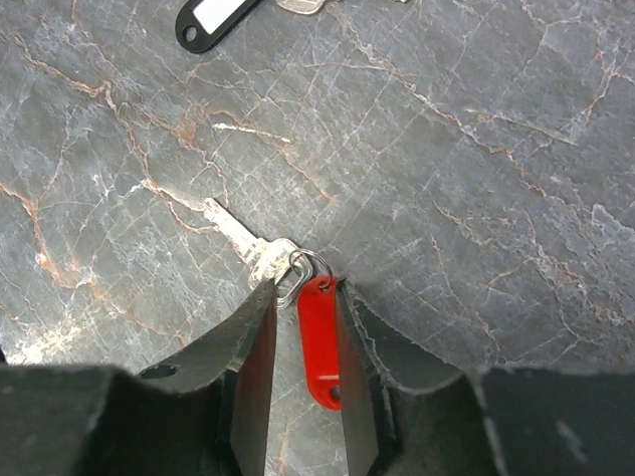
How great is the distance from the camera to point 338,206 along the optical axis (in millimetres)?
160

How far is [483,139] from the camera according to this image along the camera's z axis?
0.481 ft

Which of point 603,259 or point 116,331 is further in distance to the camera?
point 116,331

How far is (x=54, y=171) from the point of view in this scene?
19.4 cm

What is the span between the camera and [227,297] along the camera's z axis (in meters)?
0.171

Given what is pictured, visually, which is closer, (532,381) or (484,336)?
(532,381)

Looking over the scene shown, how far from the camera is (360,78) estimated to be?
0.158 m

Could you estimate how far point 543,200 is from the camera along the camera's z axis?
0.466 ft

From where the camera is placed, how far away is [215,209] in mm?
172

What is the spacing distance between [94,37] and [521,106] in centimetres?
17.7

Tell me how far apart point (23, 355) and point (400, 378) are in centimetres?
20.0

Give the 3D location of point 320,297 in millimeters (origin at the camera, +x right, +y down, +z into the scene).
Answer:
(1, 22, 158)

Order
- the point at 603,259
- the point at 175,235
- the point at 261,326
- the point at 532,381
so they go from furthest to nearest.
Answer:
the point at 175,235 → the point at 603,259 → the point at 261,326 → the point at 532,381

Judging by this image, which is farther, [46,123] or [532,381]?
[46,123]

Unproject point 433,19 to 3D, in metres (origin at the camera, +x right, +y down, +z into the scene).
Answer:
(0.040, -0.076, 0.151)

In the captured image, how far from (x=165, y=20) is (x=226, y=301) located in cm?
11.9

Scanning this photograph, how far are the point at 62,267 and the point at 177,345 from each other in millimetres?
67

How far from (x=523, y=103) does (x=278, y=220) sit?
0.093 meters

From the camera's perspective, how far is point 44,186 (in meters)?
0.195

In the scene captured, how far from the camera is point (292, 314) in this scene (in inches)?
6.46

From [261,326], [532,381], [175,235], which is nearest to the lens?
[532,381]

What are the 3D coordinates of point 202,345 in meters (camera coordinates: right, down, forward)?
(-0.024, 0.022, 0.089)

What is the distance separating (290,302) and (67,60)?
149 millimetres
